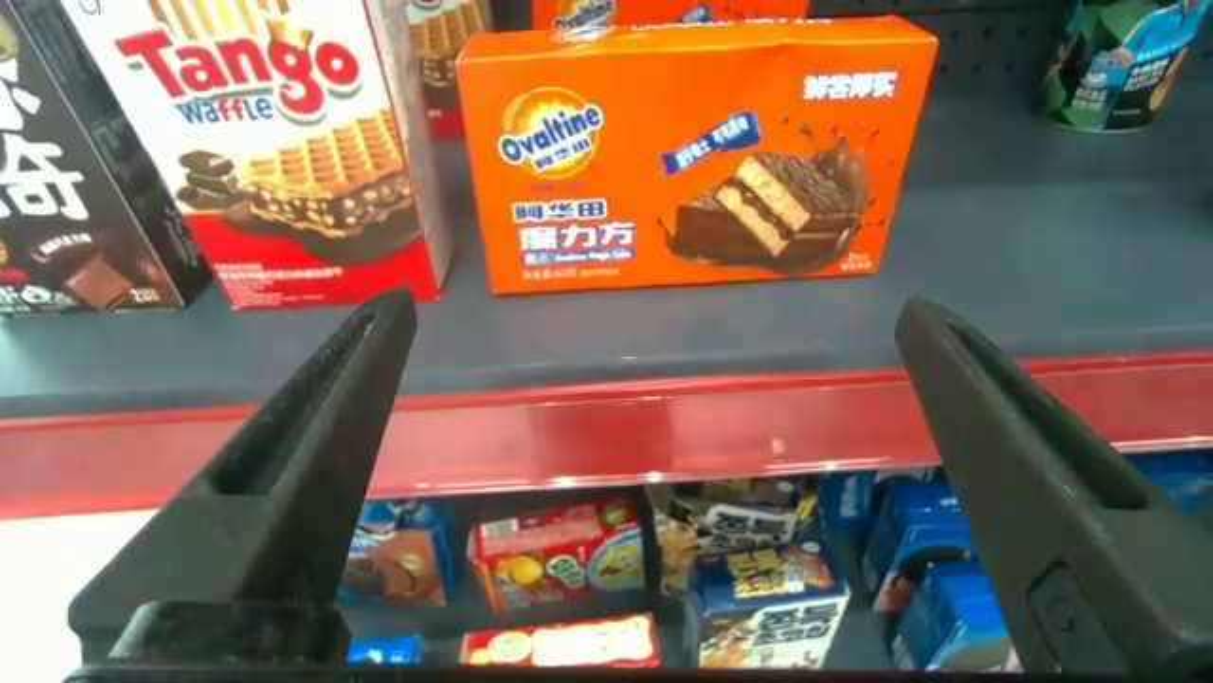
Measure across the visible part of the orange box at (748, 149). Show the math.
True size ~ 15.8 cm
Opposite edges: (473, 165), (910, 141)
Apparent size = sqrt((910 - 473)**2 + (165 - 141)**2) = 438 px
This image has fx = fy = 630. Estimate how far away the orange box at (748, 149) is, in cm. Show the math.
Distance from the camera = focal length * true size / apparent size = 630 * 15.8 / 438 = 22.7 cm
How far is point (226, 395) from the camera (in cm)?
22.6
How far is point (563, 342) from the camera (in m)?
0.238
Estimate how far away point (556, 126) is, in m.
0.216
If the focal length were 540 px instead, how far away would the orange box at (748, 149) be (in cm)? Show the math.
Distance from the camera = focal length * true size / apparent size = 540 * 15.8 / 438 = 19.5 cm
